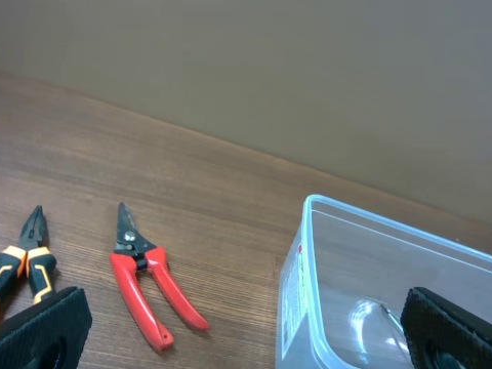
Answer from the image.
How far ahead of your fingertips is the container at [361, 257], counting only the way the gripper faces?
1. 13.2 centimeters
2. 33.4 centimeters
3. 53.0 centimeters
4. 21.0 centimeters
4
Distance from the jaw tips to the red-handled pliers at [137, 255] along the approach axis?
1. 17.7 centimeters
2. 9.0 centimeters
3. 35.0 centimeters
1
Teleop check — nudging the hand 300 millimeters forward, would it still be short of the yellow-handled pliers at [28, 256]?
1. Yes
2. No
2
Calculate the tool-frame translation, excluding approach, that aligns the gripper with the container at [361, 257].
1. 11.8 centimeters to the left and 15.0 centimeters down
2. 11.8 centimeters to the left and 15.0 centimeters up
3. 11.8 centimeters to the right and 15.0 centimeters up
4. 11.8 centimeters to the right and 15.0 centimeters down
4
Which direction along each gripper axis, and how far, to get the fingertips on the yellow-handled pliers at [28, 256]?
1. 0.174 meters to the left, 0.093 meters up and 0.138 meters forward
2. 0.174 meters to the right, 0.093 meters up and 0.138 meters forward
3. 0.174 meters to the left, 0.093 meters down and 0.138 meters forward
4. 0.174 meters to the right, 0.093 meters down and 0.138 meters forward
3
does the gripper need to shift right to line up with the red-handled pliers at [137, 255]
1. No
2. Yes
1
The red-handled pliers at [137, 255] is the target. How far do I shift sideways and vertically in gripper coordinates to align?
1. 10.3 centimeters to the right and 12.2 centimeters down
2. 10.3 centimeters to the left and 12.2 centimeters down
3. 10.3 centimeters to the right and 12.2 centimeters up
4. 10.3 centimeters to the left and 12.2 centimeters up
2
